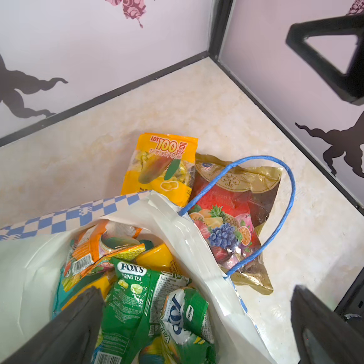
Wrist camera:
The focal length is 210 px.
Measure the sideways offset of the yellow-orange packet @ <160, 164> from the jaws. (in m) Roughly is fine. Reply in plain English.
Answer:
The off-center distance of the yellow-orange packet @ <160, 164> from the gripper centerline is 0.07 meters left.
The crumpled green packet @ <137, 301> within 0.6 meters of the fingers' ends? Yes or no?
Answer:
yes
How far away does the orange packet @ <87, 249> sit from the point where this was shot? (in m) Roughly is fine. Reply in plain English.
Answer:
The z-distance from the camera to the orange packet @ <87, 249> is 0.32 meters.
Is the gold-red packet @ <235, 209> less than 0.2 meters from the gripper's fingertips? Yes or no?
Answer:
no
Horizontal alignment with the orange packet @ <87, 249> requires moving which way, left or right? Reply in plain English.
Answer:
Relative to the gripper, the orange packet @ <87, 249> is on the left.
